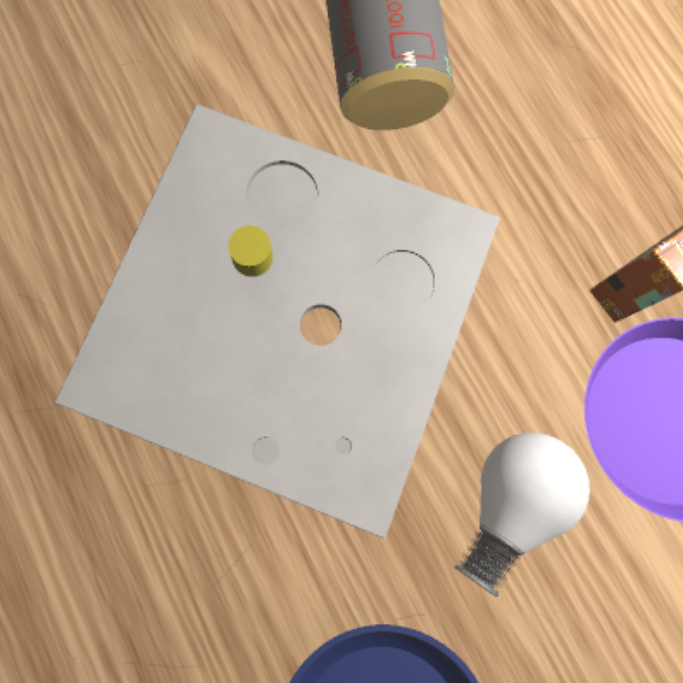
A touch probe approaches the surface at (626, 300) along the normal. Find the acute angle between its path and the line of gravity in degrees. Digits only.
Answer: 90
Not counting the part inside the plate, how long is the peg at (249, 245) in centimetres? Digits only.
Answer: 2.3
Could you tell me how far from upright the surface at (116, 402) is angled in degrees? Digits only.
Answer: 90
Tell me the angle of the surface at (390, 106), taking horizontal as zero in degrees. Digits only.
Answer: 90
